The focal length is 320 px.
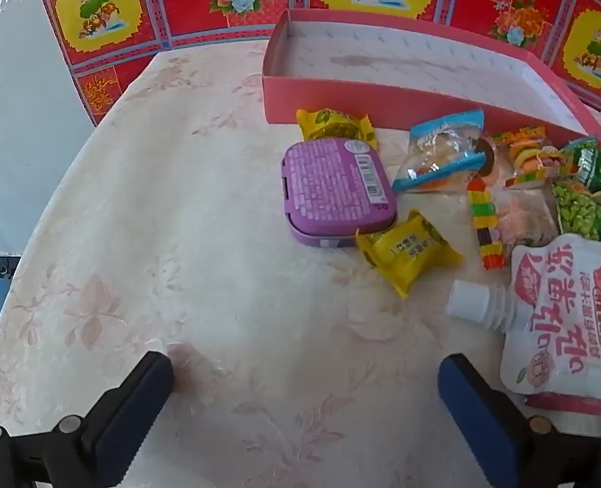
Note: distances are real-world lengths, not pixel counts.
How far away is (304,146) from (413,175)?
0.181ft

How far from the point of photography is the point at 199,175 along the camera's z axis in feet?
0.543

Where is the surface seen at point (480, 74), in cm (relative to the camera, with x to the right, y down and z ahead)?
(17.8, -17.3, 25.1)

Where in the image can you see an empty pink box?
(402, 103)

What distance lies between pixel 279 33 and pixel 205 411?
0.276 metres

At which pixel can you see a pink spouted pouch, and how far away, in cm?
(575, 320), 8.9 cm

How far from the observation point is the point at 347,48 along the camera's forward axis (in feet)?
0.858

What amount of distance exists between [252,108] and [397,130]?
0.096 m

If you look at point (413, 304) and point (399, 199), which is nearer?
point (413, 304)

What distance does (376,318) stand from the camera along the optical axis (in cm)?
12.1

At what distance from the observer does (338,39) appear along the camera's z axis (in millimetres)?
276

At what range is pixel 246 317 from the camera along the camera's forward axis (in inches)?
4.78

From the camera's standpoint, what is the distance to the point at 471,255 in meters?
0.136

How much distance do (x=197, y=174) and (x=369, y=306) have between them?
0.370 feet

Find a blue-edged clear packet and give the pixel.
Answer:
(444, 150)

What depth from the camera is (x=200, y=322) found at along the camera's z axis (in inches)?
4.73

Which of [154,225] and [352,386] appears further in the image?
[154,225]

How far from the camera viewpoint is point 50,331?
0.374 feet

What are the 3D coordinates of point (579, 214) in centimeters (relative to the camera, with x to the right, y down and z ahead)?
(14.9, -1.9, 12.3)

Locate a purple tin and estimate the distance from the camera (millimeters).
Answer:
[336,192], 137 millimeters

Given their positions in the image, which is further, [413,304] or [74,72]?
[74,72]
